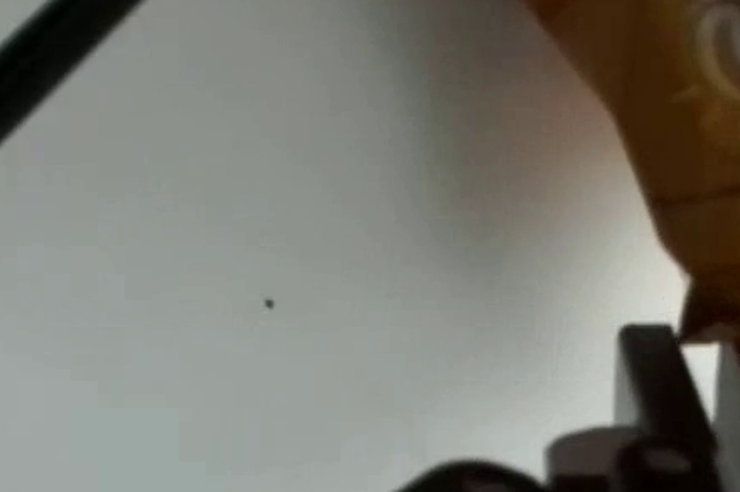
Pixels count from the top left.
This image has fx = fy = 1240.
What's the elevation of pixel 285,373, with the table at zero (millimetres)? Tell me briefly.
It's 0mm up.
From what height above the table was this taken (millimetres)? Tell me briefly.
The camera is at 159mm.
